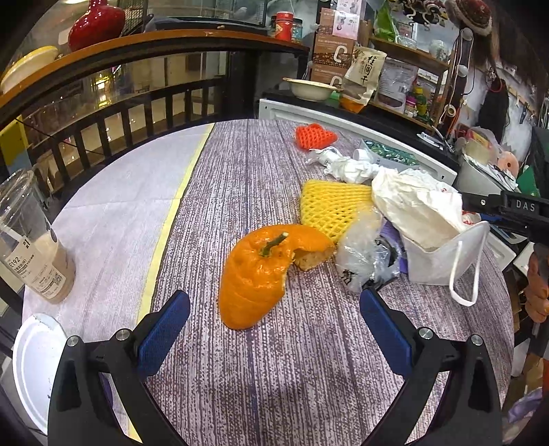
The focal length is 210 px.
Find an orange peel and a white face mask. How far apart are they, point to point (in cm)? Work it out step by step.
Orange peel: at (255, 274), depth ≈ 12.8 cm
White face mask: at (443, 264), depth ≈ 13.1 cm
Gap in the image plane ≈ 15.0 cm
Depth gap = 13.1 - 12.8 = 0.3 cm
Straight-line distance = √(gap in the image plane² + depth gap²) = √(15.0² + 0.3²) = 15.0 cm
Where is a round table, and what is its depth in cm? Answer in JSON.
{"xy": [275, 384], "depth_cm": 12.1}
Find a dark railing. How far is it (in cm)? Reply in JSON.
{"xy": [120, 113], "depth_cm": 74.5}
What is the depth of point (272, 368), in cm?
12.9
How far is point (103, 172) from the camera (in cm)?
29.6
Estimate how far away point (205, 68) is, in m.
1.13
